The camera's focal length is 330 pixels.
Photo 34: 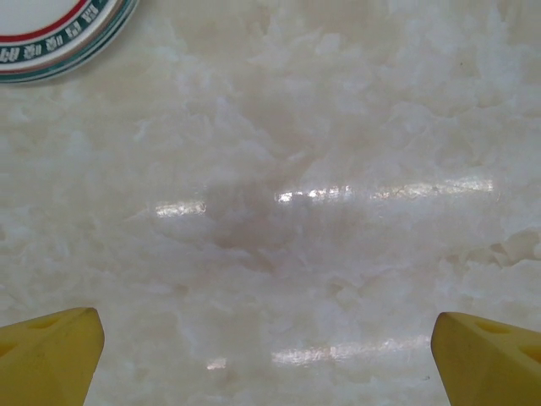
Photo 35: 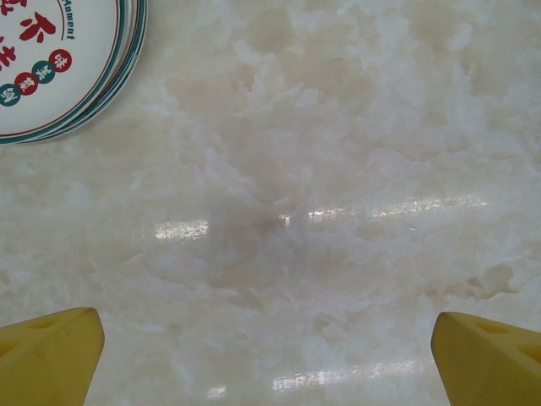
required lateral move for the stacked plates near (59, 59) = left
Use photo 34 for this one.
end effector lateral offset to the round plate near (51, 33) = 14.3 cm to the left
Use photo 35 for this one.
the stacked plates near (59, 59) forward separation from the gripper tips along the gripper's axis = 18.6 cm
